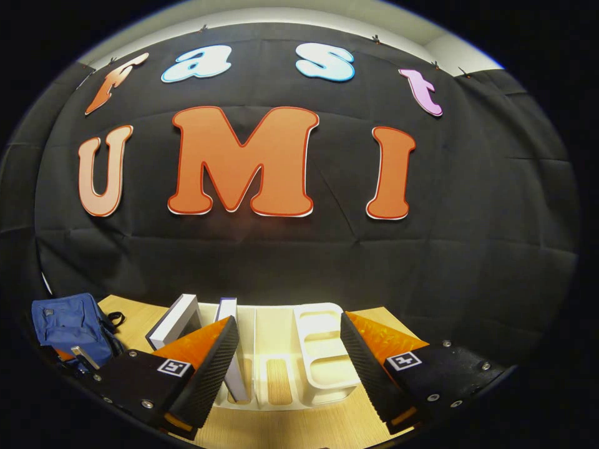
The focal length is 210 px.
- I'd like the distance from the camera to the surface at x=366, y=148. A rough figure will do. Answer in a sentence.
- It's roughly 46 cm from the lens.
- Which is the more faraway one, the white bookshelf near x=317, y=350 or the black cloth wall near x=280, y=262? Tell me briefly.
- the black cloth wall
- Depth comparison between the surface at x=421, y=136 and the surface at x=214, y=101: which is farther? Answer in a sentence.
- It would be the surface at x=421, y=136.
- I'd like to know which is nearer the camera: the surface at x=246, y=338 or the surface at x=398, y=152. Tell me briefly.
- the surface at x=246, y=338
